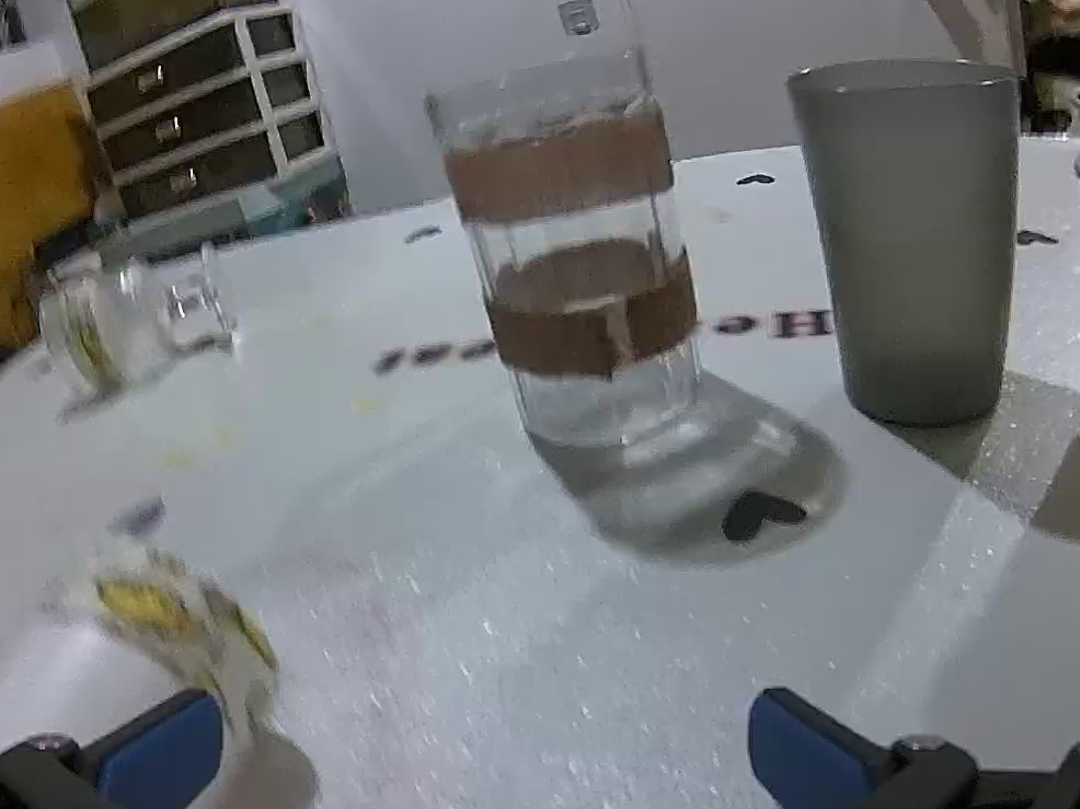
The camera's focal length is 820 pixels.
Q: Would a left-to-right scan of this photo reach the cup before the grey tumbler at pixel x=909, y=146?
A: yes
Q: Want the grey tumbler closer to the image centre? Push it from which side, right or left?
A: right
